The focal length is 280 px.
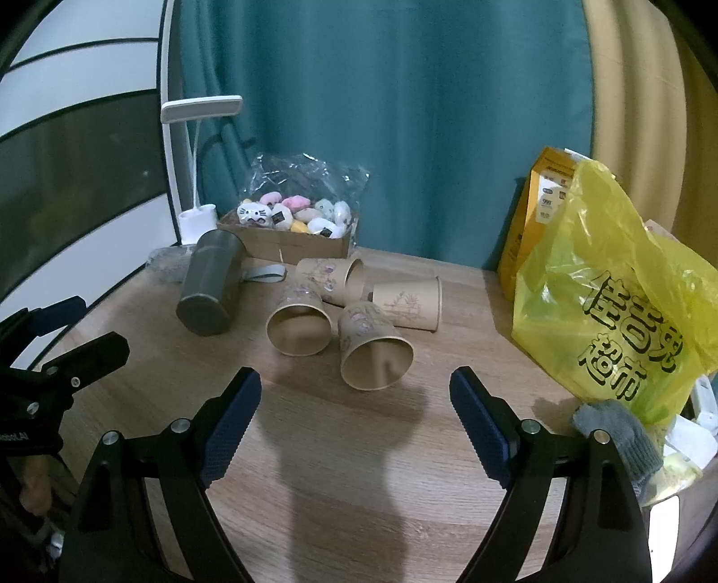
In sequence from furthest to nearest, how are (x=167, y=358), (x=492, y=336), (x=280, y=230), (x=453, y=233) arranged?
1. (x=453, y=233)
2. (x=280, y=230)
3. (x=492, y=336)
4. (x=167, y=358)

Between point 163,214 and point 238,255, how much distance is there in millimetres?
297

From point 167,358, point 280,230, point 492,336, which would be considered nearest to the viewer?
point 167,358

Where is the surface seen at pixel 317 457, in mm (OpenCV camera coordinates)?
(-39, 158, 233)

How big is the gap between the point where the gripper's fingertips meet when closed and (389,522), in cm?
17.0

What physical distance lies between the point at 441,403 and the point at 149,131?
720mm

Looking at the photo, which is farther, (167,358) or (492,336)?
(492,336)

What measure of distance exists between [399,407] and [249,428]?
16.6 cm

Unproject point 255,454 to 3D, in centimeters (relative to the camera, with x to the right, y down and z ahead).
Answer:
(-10.1, 15.8, 22.7)

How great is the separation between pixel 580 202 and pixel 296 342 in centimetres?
41.0

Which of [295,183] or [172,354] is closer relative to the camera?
[172,354]

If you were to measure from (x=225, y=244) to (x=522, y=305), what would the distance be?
449mm

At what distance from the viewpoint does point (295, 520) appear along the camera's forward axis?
17.5 cm

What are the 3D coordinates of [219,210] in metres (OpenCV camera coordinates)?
(-0.347, -0.213, 0.611)

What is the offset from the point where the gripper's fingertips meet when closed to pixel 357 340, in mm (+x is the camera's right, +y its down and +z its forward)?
(-1, 11, 160)

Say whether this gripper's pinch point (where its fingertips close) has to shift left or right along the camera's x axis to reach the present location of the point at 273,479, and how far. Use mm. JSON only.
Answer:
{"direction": "left", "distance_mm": 79}

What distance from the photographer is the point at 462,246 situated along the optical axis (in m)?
0.560

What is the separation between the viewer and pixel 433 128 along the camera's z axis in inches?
17.65

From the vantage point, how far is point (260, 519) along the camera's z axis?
170 mm

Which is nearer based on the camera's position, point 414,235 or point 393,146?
point 393,146

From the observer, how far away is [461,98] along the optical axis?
1.304ft

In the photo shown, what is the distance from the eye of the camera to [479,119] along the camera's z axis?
0.413 meters

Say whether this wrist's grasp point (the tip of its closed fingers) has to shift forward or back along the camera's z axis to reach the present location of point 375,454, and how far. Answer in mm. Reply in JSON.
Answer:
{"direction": "forward", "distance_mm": 108}

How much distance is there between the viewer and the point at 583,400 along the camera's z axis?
0.254 m

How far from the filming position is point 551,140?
1.281 feet

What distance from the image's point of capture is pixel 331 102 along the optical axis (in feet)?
1.445

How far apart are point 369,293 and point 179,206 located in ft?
1.643
